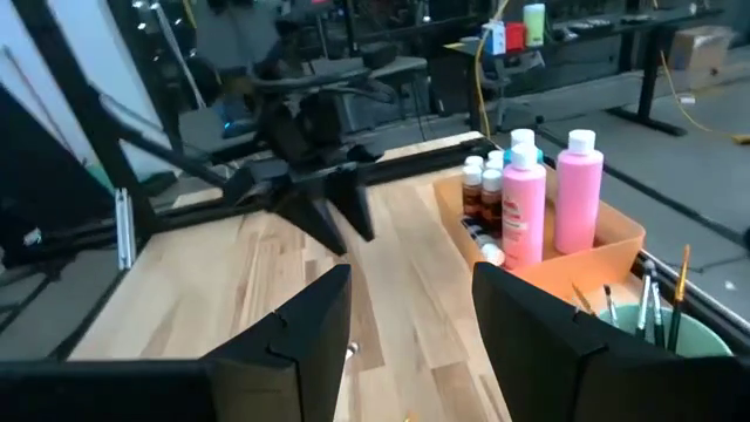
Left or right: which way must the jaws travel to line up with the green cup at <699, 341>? Right.
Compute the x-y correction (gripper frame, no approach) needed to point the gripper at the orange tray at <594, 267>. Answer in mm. Right by 227mm and down by 153mm.
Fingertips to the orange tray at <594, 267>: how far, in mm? 392mm.
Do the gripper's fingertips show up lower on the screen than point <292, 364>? No.
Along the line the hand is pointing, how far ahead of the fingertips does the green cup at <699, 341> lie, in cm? 11.8cm.
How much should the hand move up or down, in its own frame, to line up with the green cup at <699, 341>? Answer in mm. Down by 122mm.
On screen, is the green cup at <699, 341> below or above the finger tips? Below.
